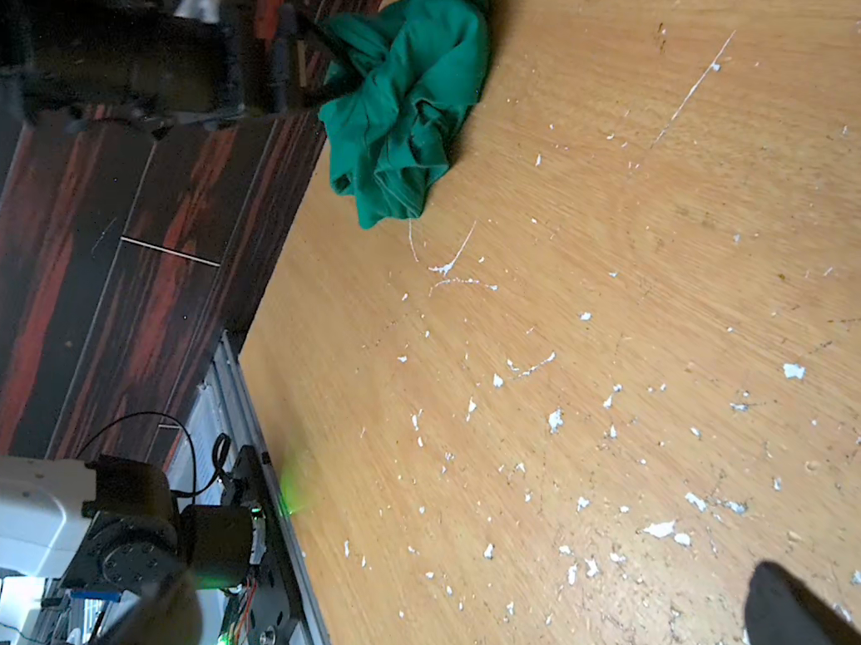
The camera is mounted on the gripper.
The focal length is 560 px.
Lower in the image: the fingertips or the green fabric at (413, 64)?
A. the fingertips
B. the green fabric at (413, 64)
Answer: A.
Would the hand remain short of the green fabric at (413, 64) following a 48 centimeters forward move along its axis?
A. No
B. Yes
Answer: A.
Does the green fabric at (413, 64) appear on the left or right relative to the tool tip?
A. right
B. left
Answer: B.
